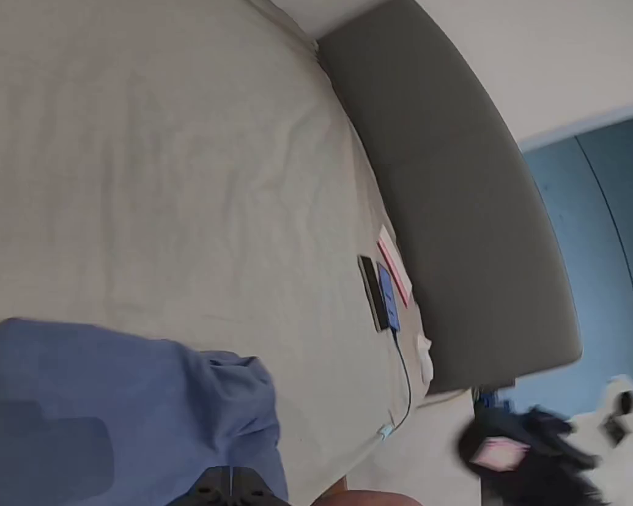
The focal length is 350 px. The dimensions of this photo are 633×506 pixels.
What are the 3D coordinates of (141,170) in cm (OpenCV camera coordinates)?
(-15.2, -8.0, 28.4)

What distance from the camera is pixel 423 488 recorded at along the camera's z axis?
974 millimetres

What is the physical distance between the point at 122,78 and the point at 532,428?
17.60 inches

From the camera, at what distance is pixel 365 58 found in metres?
1.28

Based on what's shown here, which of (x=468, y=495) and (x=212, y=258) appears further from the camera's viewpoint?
(x=468, y=495)

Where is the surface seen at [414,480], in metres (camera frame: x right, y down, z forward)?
(0.379, 0.742, 0.995)

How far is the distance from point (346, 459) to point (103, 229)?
41.7cm

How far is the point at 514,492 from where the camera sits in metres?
0.14

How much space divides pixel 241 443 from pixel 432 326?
88.2cm

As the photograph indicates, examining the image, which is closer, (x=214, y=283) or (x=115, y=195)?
(x=115, y=195)

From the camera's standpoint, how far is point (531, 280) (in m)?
0.91

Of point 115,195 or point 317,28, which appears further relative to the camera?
point 317,28

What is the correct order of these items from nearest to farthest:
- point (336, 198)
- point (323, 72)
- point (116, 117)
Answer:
point (116, 117) < point (336, 198) < point (323, 72)

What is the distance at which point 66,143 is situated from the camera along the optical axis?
0.722 ft

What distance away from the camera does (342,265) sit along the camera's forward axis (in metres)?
0.63

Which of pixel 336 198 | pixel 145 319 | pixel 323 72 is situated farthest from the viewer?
pixel 323 72

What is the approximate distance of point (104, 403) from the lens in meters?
0.17

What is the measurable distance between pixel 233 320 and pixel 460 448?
233 mm

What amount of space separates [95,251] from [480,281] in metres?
1.01

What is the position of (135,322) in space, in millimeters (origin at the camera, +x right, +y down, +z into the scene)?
(-129, 48, 222)

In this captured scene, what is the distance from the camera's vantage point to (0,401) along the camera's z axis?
0.376ft

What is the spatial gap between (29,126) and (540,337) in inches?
44.96

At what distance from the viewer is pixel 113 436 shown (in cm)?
16.3
